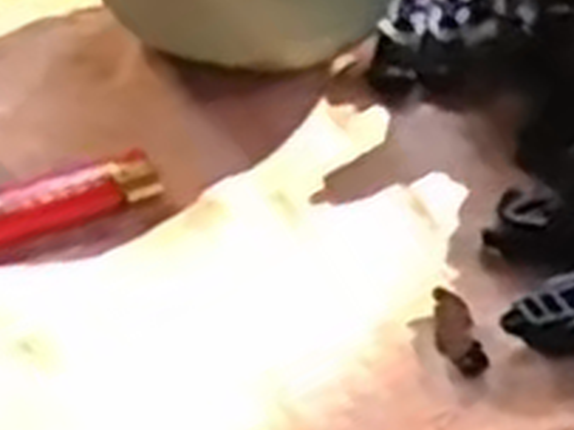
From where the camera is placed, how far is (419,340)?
495mm

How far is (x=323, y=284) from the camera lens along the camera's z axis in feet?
1.67

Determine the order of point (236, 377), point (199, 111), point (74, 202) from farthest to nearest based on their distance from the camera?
point (199, 111) > point (74, 202) > point (236, 377)

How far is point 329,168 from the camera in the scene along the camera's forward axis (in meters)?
0.56

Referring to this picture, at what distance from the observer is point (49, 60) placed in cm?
59.7

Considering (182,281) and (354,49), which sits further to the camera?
(354,49)

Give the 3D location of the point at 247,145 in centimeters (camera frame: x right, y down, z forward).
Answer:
(-1.4, -2.4, 56.8)

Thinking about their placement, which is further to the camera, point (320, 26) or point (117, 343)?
point (320, 26)

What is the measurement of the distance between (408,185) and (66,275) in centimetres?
12.7

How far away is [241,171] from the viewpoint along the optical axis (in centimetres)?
55.7

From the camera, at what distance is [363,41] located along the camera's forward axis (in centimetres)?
60.3

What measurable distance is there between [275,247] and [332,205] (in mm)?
32

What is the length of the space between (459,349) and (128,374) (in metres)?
0.10

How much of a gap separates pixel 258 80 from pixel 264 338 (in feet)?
0.45

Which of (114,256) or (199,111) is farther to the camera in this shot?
(199,111)

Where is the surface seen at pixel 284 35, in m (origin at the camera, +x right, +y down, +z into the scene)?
(-0.001, -0.065, 0.583)

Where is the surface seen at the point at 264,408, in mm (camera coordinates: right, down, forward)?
(-6, 55, 462)

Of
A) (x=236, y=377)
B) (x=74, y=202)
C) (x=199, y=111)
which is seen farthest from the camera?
(x=199, y=111)

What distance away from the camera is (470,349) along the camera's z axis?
1.617 ft

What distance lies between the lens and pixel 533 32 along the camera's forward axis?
23.08 inches

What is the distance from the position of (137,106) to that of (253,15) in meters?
0.05

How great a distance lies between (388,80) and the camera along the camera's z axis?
0.60m

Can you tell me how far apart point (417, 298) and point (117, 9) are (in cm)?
18.9
